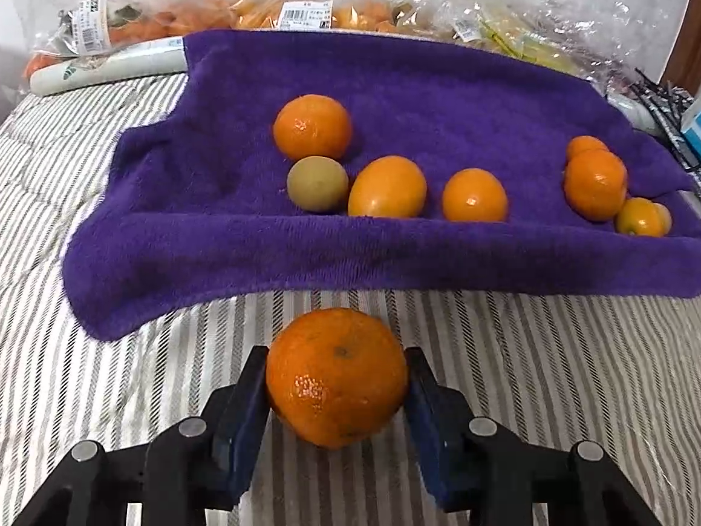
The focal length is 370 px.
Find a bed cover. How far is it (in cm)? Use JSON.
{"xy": [572, 356], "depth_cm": 14.4}
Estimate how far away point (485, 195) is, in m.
0.16
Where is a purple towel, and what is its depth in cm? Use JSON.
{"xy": [196, 217], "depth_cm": 12.7}
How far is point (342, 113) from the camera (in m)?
0.18
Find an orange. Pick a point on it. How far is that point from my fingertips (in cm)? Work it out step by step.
Where the fingertips would meet: pixel (336, 359), depth: about 13.1 cm
Orange: pixel (337, 376), depth: about 9.1 cm
Forward = object depth - fingertip depth = 9.1 - 13.1 = -4.0 cm
Right of the fingertips: about 0.0 cm
Down from the fingertips: about -0.6 cm
Total distance = sqrt(forward^2 + right^2 + down^2) = sqrt((-4.0)^2 + 0.0^2 + (-0.6)^2) = 4.0 cm
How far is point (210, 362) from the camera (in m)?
0.14
